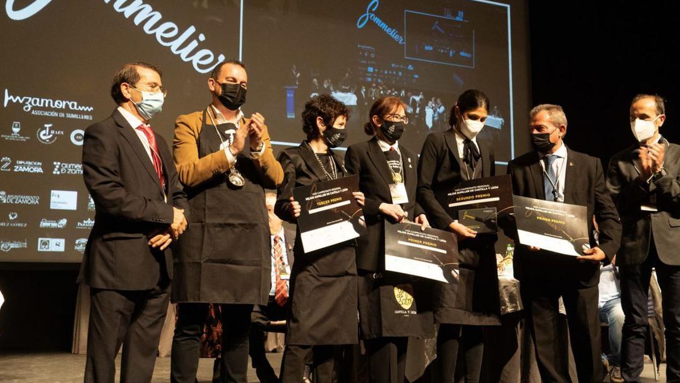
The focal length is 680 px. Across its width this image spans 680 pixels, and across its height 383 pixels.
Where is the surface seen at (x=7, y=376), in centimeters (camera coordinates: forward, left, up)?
(461, 224, -124)

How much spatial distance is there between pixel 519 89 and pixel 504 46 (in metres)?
0.47

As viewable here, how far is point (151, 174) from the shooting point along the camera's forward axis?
2587 millimetres

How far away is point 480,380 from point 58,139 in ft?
12.4

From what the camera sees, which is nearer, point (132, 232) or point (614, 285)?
point (132, 232)

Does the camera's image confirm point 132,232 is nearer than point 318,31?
Yes

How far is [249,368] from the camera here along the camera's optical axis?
5209 millimetres

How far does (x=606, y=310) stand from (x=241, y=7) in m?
3.89

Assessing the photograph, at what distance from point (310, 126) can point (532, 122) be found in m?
1.07

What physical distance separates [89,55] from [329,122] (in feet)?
10.8

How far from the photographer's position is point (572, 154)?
3.19 m

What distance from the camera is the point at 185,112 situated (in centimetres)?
578

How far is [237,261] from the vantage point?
2.70m

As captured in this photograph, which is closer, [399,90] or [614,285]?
[614,285]

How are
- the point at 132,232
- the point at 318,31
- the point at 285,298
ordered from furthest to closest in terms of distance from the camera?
the point at 318,31
the point at 285,298
the point at 132,232

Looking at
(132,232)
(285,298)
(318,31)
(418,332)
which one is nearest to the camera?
(132,232)

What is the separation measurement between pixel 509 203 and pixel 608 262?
608mm

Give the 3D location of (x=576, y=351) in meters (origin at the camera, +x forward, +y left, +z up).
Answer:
(3.10, -1.08, -0.72)

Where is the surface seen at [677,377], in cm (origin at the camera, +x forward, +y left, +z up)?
(327, -162, -89)

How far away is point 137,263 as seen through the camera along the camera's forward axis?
246 cm

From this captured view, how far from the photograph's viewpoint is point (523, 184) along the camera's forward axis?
3231 mm

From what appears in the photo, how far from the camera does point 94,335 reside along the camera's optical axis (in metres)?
2.42

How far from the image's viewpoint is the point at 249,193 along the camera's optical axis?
2.77m
